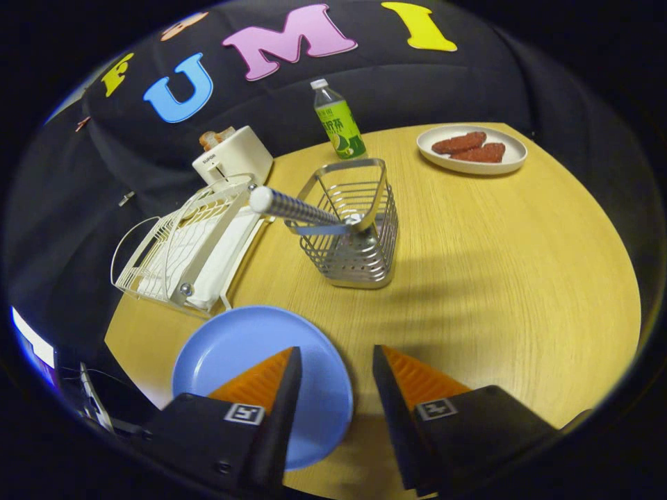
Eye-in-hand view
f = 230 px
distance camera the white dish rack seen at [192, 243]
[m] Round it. 0.45 m
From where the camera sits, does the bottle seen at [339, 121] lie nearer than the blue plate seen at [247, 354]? no
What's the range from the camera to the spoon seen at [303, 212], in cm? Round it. 14 cm
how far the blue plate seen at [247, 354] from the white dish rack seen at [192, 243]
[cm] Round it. 37 cm
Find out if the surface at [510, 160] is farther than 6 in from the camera yes
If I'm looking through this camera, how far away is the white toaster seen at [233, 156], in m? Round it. 0.41 m
